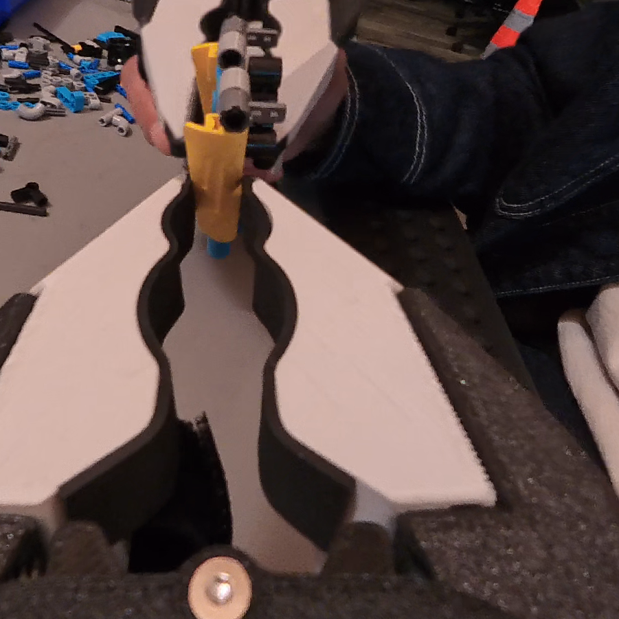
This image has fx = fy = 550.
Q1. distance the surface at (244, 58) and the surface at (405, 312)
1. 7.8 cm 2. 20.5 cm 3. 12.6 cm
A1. 1

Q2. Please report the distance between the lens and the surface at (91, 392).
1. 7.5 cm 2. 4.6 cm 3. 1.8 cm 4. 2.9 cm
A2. 1

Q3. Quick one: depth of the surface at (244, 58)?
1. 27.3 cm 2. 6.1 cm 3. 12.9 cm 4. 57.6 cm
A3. 3

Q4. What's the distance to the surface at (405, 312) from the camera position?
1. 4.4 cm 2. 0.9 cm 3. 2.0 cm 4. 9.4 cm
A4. 4

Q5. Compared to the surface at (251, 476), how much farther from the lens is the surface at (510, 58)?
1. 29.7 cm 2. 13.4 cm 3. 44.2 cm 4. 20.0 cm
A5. 4

